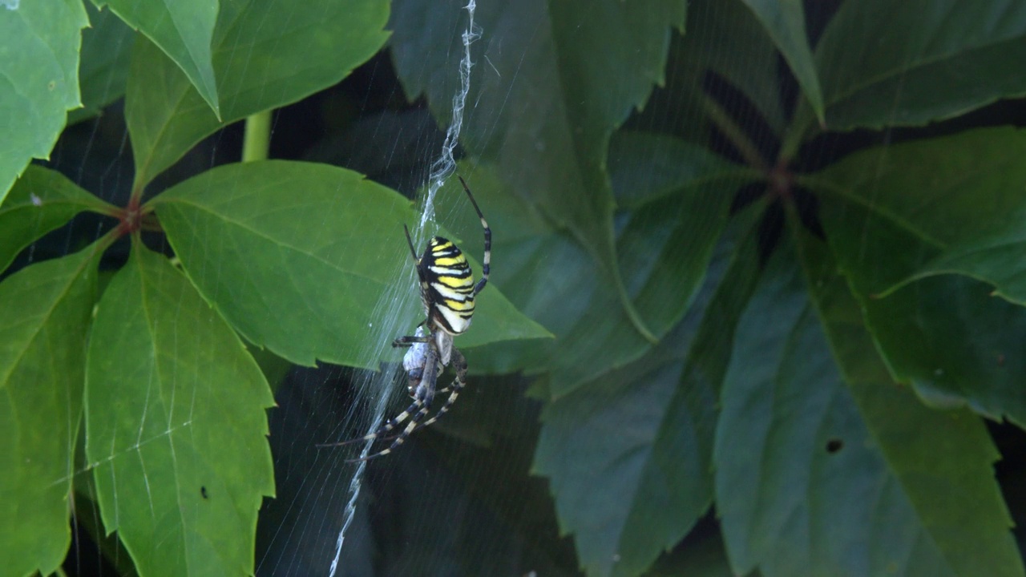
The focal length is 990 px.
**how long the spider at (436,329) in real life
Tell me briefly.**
3.7 cm or so.

